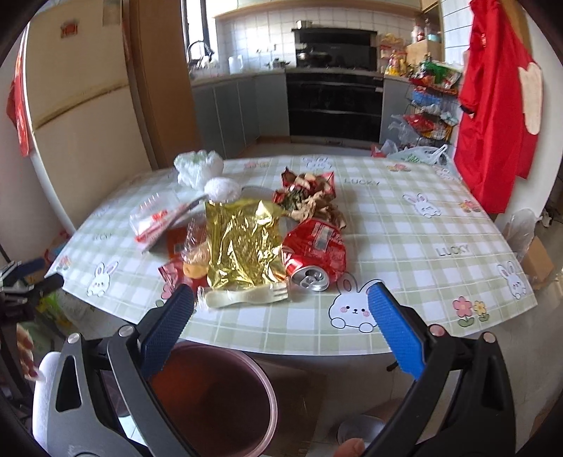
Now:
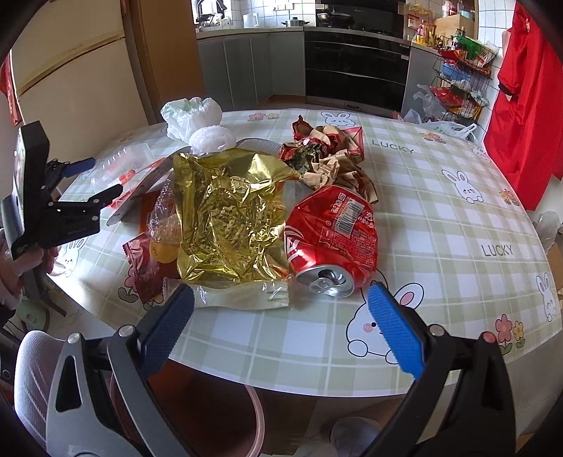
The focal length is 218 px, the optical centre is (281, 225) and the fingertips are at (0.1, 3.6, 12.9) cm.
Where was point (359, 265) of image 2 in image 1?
[333, 268]
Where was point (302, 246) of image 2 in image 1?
[293, 257]
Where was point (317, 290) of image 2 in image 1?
[306, 286]
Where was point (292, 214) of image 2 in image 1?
[286, 239]
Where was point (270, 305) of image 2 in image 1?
[276, 299]
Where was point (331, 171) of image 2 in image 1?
[310, 208]
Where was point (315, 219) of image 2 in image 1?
[301, 241]
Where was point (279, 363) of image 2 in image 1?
[285, 336]
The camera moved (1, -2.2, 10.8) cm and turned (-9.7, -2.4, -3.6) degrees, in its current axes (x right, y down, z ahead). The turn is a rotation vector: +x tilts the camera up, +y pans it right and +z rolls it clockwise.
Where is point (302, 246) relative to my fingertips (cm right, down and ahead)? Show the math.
Match in image 1: (293, 257)
Lens distortion: small
Without the rotation = (293, 257) rotated by (9.7, 2.4, 3.6) degrees = (301, 221)
Shift in y = 221 - 246 = -25 px
Pixels from centre = 221 - 225 = -4 px
Depth = (focal length × move down - pixels from centre × move ahead) / shift = (218 × (-2.2) - (-4) × 10.8) / (-25) = (-479.6 - (-43.2)) / (-25) = -436.4 / (-25) = 17.5 cm
Right of the camera = (x - centre x) × depth / focal length = (302 - 281) × 17.5 / 218 = 1.7 cm
Down from the camera = (y - centre y) × depth / focal length = (246 - 225) × 17.5 / 218 = 1.7 cm
From the fingertips = (right, down, depth) - fingertips = (1.7, 1.7, 17.5) - (0.1, 3.6, 12.9) = (1.6, -1.9, 4.6) cm
Would closing now pinch that exact spot? no
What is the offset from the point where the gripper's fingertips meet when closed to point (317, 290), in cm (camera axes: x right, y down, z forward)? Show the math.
Match in image 1: (306, 286)
Lens distortion: small
Without the rotation = (306, 286) rotated by (9.7, 2.4, 3.6) degrees = (312, 250)
Shift in y = 250 - 290 = -40 px
Pixels from centre = 250 - 225 = 25 px
Depth = (focal length × move down - pixels from centre × move ahead) / shift = (218 × (-2.2) - 25 × 10.8) / (-40) = (-479.6 - 270) / (-40) = -749.6 / (-40) = 18.7 cm
Right of the camera ≈ 3.3 cm
Down from the camera ≈ 5.9 cm
From the fingertips = (right, down, depth) - fingertips = (3.3, 5.9, 18.7) - (0.1, 3.6, 12.9) = (3.2, 2.3, 5.8) cm
Would closing now pinch that exact spot? no
